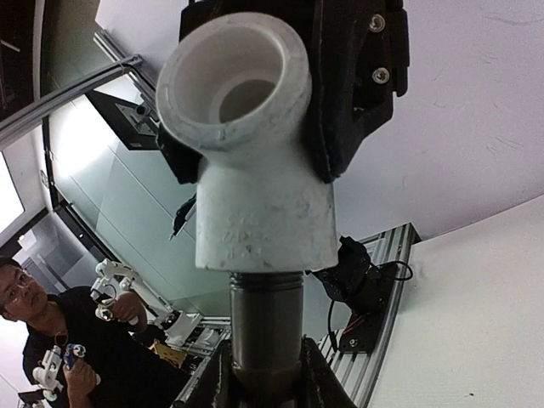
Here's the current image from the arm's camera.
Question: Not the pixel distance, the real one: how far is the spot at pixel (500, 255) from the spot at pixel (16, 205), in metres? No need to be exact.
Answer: 3.87 m

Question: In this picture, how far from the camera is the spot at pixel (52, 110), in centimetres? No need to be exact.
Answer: 48 cm

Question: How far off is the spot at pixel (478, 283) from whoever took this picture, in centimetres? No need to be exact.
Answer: 36 cm

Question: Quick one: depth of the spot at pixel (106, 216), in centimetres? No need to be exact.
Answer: 246 cm

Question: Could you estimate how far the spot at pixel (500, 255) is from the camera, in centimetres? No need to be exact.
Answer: 36 cm

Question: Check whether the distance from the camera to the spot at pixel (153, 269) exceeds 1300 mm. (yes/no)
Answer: yes

